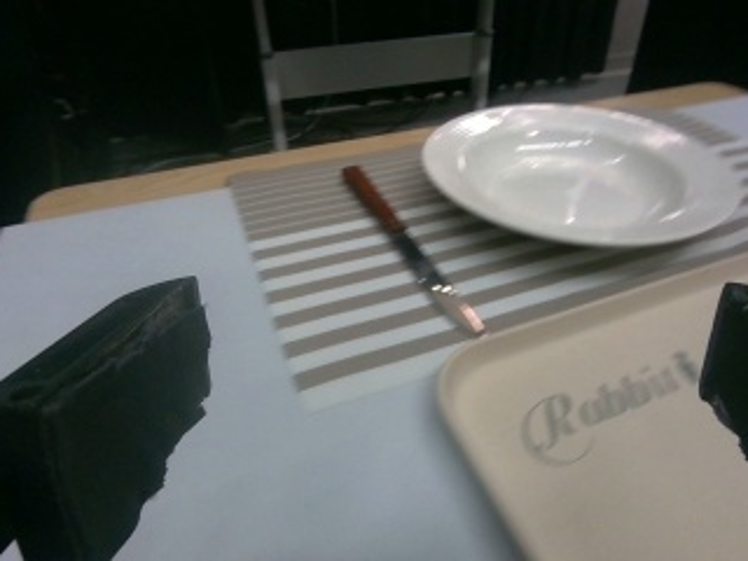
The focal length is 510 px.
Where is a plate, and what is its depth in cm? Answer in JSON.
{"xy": [587, 176], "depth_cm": 39.5}
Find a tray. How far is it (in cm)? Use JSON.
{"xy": [615, 473], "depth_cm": 20.3}
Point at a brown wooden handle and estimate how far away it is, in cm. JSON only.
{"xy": [356, 181], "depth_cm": 38.6}
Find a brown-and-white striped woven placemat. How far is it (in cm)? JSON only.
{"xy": [368, 335], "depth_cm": 26.8}
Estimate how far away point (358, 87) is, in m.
1.75
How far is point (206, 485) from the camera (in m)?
0.20
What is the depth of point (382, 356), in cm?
25.6
